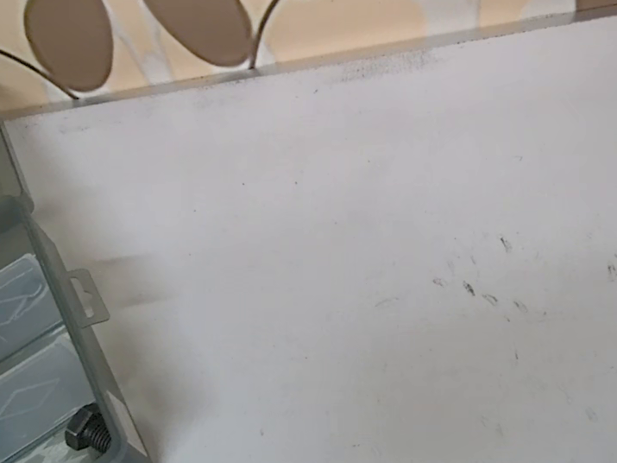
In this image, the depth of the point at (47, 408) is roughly 33 centimeters.
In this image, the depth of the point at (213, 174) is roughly 45 centimeters.
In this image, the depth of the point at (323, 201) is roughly 41 centimeters.
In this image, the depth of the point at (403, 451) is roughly 29 centimeters.
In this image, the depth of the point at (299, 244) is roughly 39 centimeters.
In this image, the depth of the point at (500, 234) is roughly 36 centimeters.
